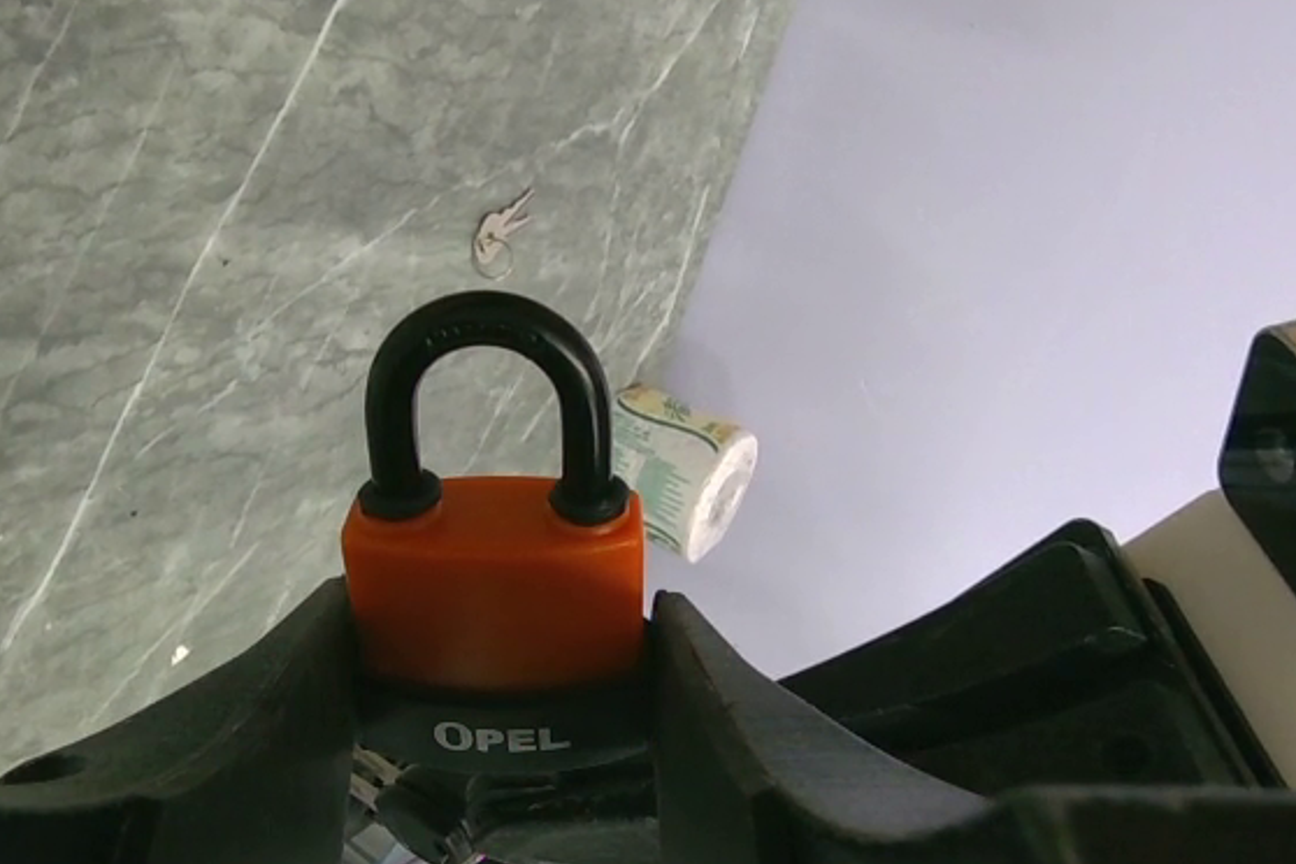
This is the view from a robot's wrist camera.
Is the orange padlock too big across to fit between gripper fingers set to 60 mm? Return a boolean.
False
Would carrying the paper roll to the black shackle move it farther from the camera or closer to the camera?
closer
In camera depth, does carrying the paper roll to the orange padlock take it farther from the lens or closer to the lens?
closer
